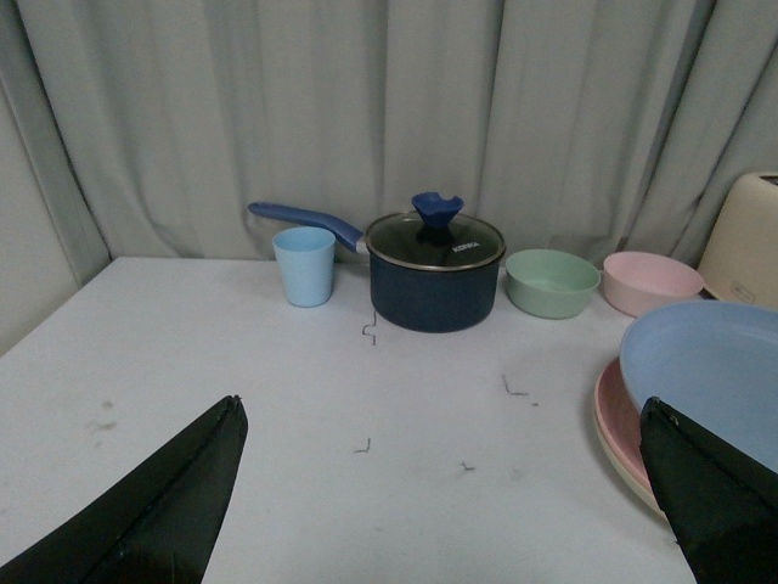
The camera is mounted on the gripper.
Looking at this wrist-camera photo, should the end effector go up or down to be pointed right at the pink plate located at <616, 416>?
down
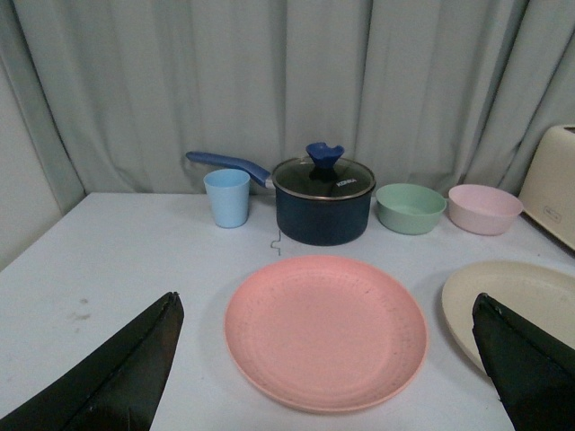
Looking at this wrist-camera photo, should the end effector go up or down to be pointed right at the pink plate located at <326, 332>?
down
